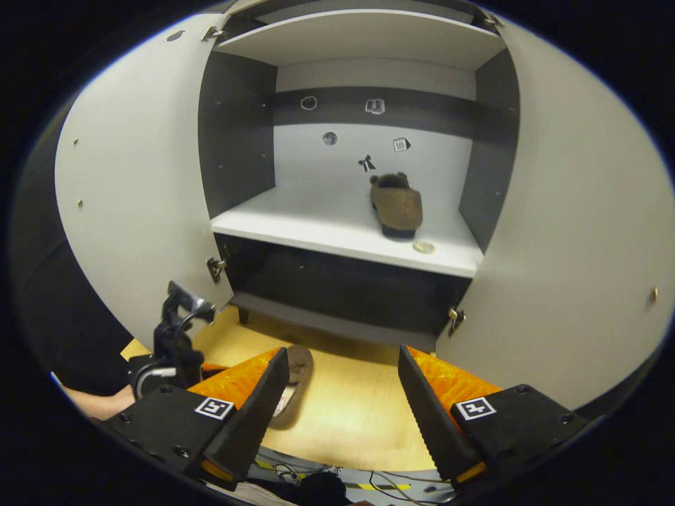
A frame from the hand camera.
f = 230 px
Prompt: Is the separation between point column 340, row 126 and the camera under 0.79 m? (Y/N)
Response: Y

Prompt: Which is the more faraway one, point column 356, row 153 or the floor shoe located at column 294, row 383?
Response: It's point column 356, row 153.

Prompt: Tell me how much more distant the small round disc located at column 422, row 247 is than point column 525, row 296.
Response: 0.149 m.

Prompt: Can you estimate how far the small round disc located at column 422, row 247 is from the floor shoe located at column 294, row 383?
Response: Roughly 0.351 m.

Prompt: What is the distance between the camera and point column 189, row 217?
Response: About 0.319 m.

